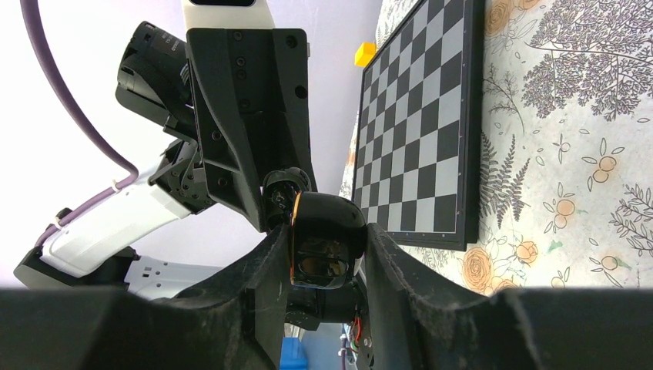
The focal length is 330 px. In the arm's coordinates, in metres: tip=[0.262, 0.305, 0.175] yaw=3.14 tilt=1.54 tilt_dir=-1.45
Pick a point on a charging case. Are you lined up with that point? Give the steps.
Charging case: pixel (326, 235)
Going straight down, the gripper lands at: (615, 263)
Error right in the picture ~ 0.014 m (measured parallel to the ground, though from here the point appears left of the landing spot)
Error up in the picture ~ -0.010 m (measured parallel to the ground, though from here the point appears above the landing spot)
Picture right, in the arm's axes = (cos(yaw), sin(yaw)) = (cos(3.14), sin(3.14)) = (-1.000, 0.002)
Picture up, in the arm's axes = (-sin(yaw), cos(yaw)) = (-0.002, -1.000)
Move = error right * picture right + error up * picture up = 0.014 * (-1.000, 0.002) + (-0.010) * (-0.002, -1.000) = (-0.014, 0.010) m
Goal = tip + move = (0.262, 0.305) + (-0.014, 0.010) = (0.248, 0.315) m
Distance to move = sqrt((-0.014)**2 + 0.010**2) = 0.017 m
Lined up (within 0.02 m)? 0.017 < 0.02, so yes
